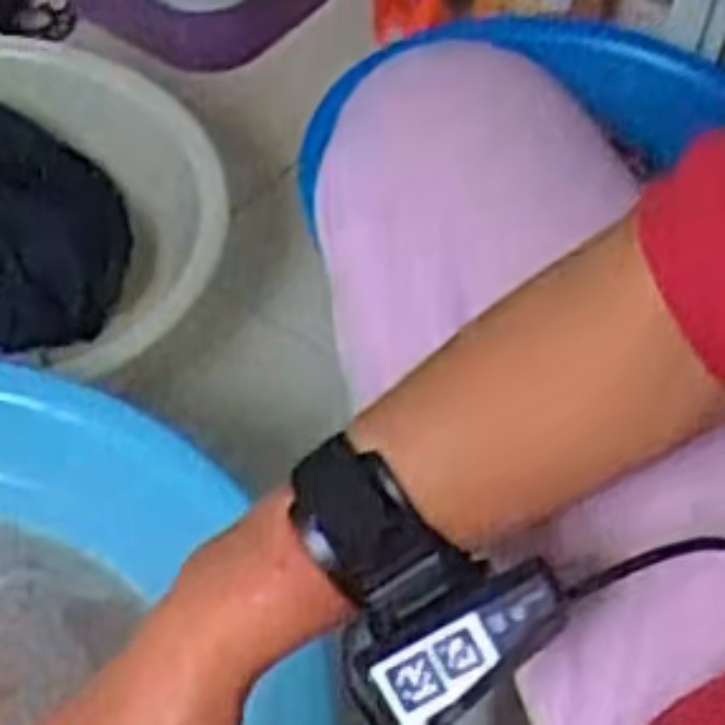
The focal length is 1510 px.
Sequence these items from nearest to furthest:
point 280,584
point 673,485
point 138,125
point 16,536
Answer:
1. point 280,584
2. point 673,485
3. point 16,536
4. point 138,125

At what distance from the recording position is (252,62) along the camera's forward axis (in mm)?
1275

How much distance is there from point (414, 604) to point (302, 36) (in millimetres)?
882

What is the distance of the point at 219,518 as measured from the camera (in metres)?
0.860

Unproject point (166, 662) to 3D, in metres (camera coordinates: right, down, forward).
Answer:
(-0.062, 0.095, 0.472)

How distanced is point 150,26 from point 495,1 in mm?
291

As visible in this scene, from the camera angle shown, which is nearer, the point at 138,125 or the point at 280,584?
the point at 280,584

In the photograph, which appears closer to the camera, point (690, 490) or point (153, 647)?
point (153, 647)

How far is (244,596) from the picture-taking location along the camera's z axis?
18.43 inches

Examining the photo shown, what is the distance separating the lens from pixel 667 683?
540 mm

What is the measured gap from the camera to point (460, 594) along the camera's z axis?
47.0 centimetres

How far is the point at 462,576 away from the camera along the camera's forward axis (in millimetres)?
475

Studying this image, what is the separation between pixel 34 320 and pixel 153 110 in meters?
0.229

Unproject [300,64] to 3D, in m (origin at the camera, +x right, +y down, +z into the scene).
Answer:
(-0.054, -0.255, 1.303)

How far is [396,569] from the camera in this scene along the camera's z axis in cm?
47.6

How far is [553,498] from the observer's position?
0.480 meters

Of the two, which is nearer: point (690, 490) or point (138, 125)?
point (690, 490)

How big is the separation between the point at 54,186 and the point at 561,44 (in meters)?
0.390

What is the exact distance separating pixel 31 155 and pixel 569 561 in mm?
695

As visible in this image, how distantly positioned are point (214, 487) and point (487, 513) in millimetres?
404

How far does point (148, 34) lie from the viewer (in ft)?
4.120

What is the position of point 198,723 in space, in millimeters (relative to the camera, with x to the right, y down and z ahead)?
(-51, 114, 470)

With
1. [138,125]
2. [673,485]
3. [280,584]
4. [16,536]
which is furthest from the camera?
[138,125]
